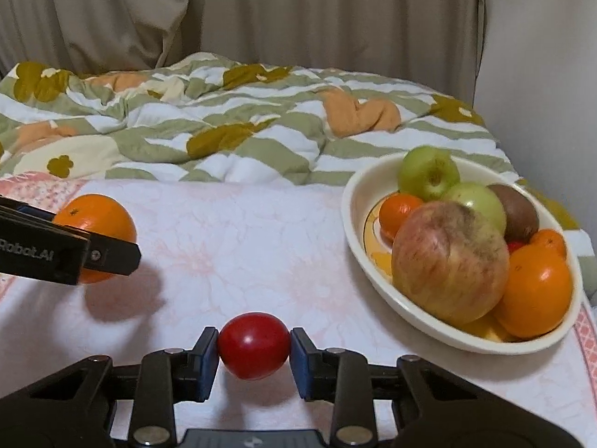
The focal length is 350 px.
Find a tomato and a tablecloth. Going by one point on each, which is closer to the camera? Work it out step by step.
Tomato: pixel (254, 344), depth ≈ 12.9 cm
Tablecloth: pixel (247, 256), depth ≈ 24.5 cm
Compare the depths: 12.9 < 24.5
Answer: tomato
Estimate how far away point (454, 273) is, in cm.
14.6
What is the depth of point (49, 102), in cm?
85.5
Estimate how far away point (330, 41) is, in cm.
112.6
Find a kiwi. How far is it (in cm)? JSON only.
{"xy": [513, 214], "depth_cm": 20.6}
